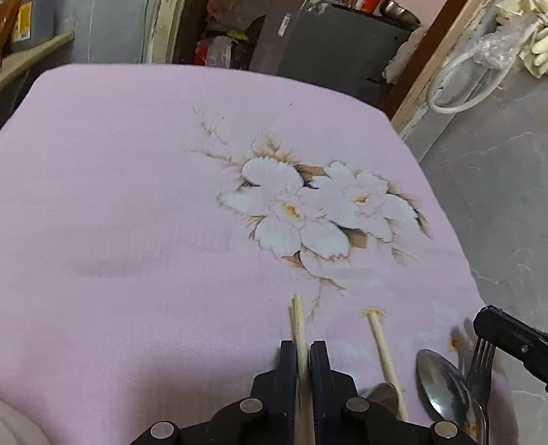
| pixel (272, 161) distance from viewpoint | 23.3 cm. |
| range pixel (272, 161) to pixel (372, 101) | 107.4 cm. |
| more distant: pixel (524, 245) or pixel (220, 424) | Pixel (524, 245). |
| straight-line distance pixel (139, 301) to pixel (180, 407) | 5.6 cm. |
| pixel (139, 301) camera depth | 12.9 cm. |
| pixel (180, 407) z distance from camera | 10.1 cm. |
